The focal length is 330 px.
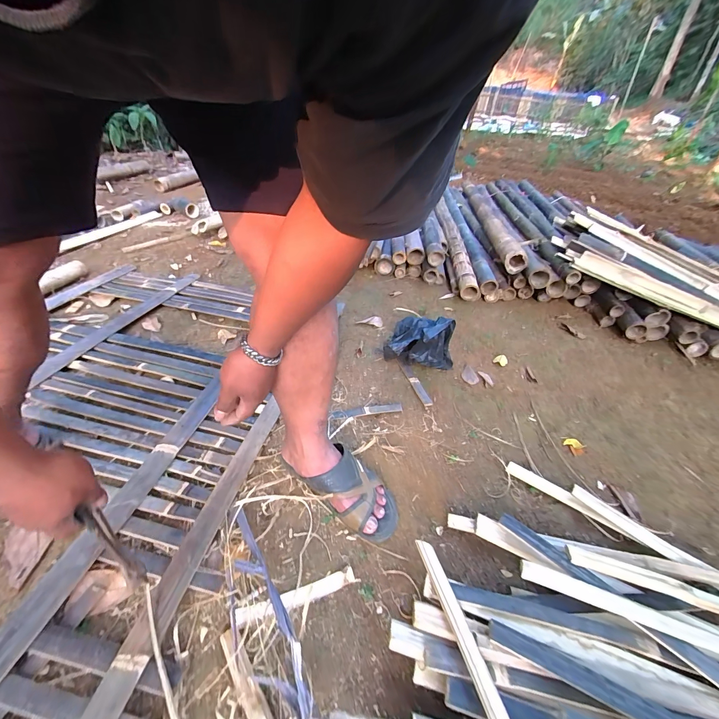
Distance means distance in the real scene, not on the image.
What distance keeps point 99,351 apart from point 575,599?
3.771 ft

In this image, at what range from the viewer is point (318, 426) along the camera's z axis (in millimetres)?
596

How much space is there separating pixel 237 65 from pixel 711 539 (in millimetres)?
1090

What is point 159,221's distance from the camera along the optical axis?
1891mm

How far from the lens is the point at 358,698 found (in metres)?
0.43

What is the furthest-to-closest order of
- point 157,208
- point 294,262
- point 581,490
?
point 157,208
point 581,490
point 294,262

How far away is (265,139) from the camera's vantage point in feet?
1.14

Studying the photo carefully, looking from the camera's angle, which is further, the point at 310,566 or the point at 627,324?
the point at 627,324

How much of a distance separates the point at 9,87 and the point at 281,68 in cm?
41.6

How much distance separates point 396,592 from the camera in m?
0.53

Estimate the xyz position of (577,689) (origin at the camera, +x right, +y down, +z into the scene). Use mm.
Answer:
(261, 394, 395)

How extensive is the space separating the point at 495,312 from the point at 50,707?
155.0 centimetres

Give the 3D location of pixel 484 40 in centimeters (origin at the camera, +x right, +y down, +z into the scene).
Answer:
(5.8, -14.7, 15.3)

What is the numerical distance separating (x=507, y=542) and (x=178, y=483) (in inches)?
23.67

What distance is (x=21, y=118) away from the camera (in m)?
0.38

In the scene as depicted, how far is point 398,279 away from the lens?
1559 mm

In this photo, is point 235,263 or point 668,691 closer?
point 668,691

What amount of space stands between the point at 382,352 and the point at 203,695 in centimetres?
81.7

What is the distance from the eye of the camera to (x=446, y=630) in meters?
0.43

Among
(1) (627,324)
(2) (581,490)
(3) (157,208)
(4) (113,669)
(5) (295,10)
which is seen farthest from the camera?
(3) (157,208)

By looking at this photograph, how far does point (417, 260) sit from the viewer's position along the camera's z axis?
156.4 cm

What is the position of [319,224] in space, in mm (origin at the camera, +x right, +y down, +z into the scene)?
(-36, -123, 301)

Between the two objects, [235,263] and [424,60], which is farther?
[235,263]
